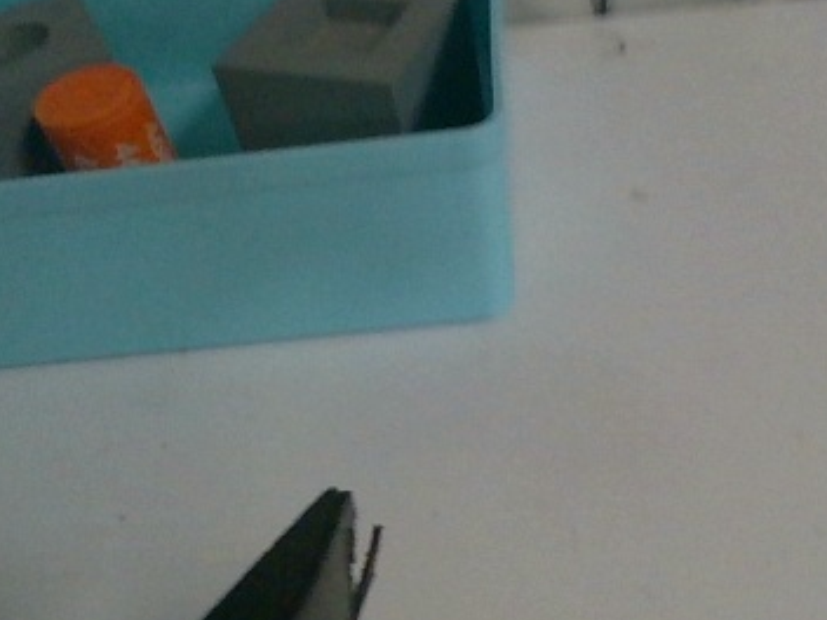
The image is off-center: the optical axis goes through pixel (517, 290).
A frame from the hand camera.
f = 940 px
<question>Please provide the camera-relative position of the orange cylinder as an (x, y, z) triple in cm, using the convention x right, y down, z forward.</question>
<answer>(-17.4, -7.2, 38.5)</answer>
